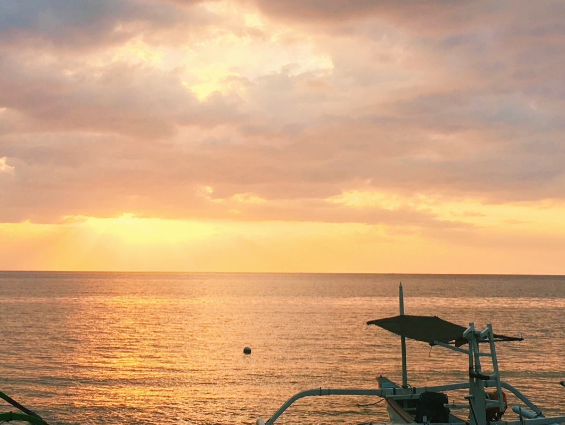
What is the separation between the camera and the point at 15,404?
2302 cm

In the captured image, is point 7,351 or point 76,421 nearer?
point 76,421

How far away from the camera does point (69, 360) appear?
1732 inches

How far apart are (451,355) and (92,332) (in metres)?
30.2

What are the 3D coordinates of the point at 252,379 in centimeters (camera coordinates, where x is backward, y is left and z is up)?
(-3676, 143, -815)

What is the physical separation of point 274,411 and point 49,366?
18246 mm

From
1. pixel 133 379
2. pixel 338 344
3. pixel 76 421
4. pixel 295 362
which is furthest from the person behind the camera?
pixel 338 344

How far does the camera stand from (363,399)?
29.5 metres

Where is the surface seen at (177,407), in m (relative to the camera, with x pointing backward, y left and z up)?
(-28.84, 3.93, -7.39)

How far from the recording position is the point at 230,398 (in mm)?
31073

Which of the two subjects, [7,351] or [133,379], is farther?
[7,351]

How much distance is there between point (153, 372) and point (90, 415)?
12.8 meters

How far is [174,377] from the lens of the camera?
3761 centimetres

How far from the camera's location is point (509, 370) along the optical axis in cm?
4001

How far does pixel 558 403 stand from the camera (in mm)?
29025

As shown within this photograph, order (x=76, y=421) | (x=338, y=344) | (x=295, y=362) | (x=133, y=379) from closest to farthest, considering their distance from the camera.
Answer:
(x=76, y=421)
(x=133, y=379)
(x=295, y=362)
(x=338, y=344)

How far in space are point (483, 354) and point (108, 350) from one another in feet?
78.8

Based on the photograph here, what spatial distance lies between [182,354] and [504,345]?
2371 cm

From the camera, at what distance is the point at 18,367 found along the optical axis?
4147cm

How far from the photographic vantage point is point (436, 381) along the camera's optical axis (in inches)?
1476

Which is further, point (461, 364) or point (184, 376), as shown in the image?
point (461, 364)

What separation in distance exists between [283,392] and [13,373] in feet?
49.4

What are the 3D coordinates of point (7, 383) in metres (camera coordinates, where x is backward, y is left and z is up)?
(-35.65, 12.66, -7.97)
